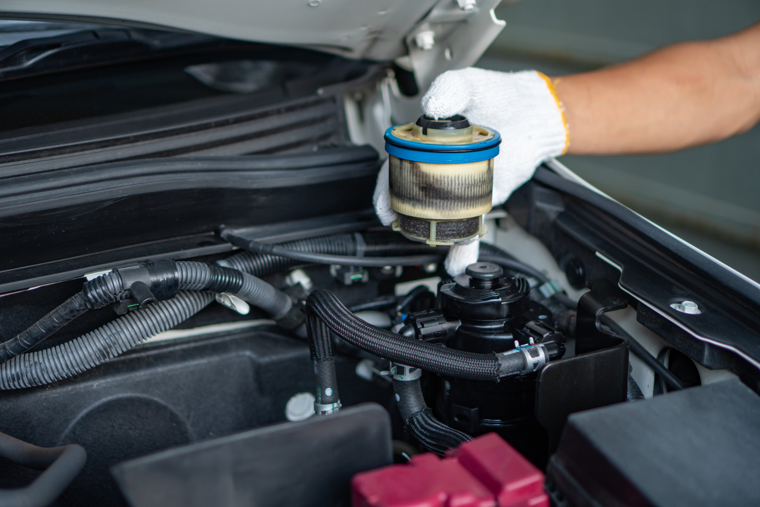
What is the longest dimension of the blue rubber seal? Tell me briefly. I'd put the blue rubber seal at 8.2 cm.
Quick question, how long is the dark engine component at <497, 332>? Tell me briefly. My estimate is 15.1 cm.
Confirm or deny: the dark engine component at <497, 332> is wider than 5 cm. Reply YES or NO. YES
